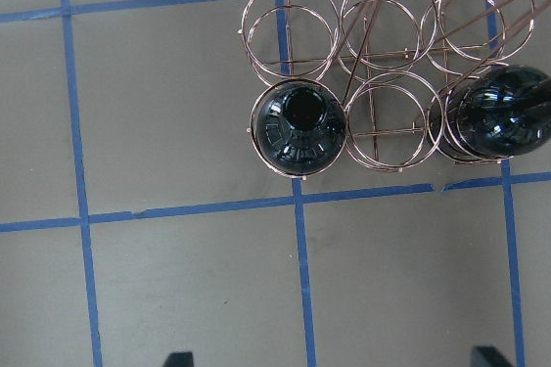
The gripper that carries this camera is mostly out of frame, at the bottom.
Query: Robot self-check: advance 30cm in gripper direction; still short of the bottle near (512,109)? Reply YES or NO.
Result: NO
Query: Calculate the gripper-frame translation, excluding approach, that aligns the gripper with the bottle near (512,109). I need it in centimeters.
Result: 14.7cm to the right, then 10.3cm up
